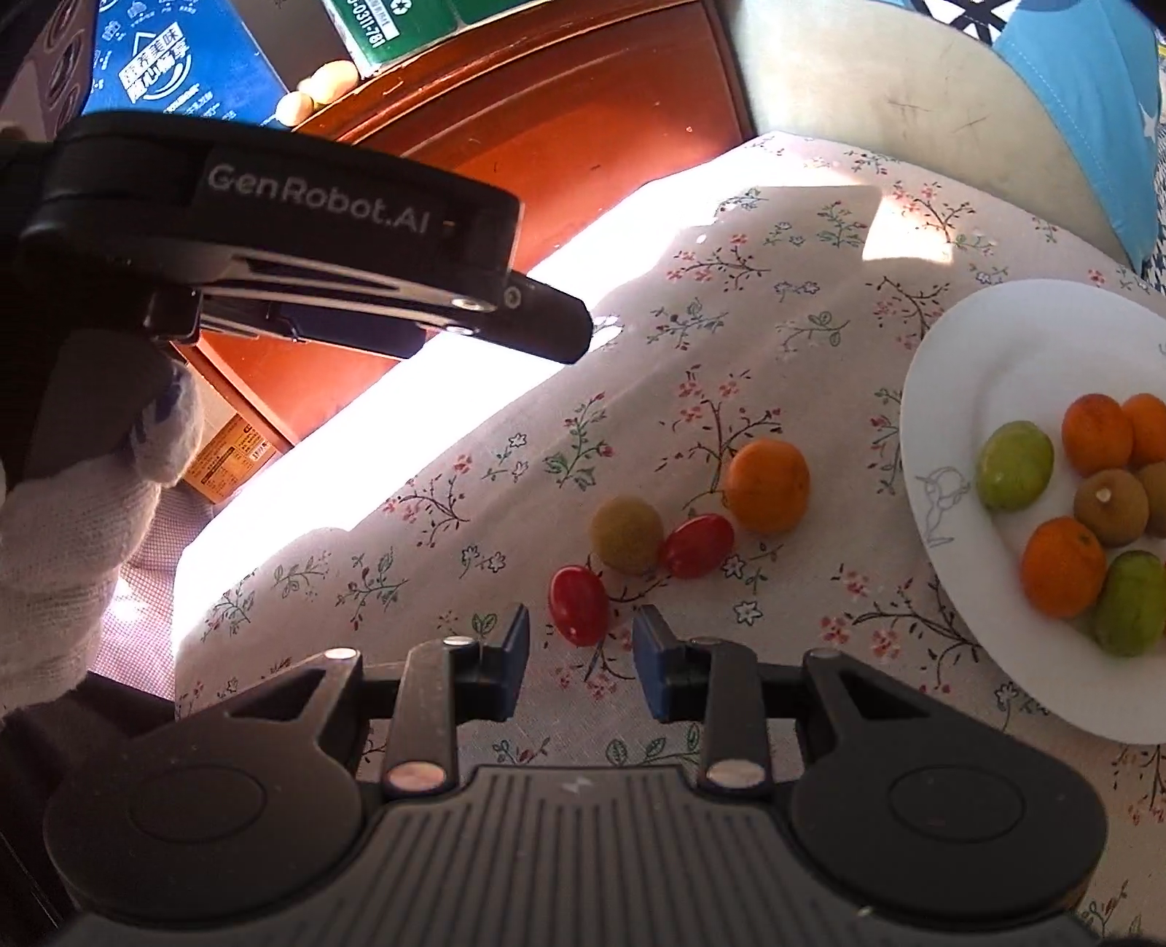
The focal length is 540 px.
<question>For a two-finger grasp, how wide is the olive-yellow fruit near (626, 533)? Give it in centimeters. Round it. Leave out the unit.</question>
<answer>3</answer>
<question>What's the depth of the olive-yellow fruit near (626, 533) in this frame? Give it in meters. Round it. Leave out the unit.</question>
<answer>0.19</answer>
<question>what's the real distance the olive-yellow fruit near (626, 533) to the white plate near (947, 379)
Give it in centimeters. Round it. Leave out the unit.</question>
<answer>14</answer>
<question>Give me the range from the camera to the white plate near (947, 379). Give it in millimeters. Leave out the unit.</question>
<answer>174</answer>
